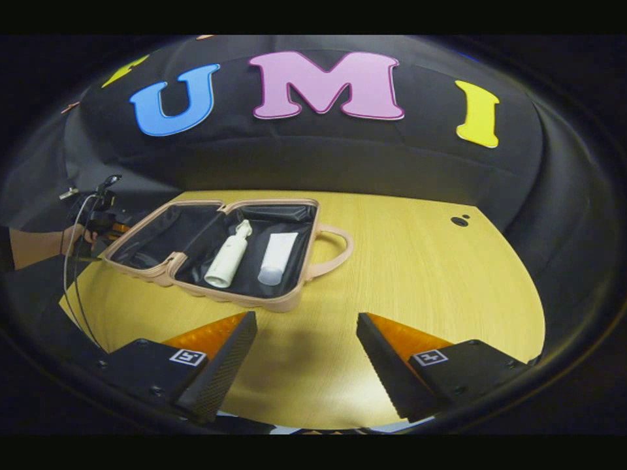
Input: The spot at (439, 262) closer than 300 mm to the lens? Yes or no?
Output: No
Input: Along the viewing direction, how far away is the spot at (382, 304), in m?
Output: 0.289 m
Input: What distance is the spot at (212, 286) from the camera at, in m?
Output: 0.311 m
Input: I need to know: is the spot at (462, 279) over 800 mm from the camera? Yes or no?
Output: No
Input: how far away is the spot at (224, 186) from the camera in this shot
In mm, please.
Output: 658 mm
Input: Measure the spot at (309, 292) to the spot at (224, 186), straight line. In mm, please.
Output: 567 mm
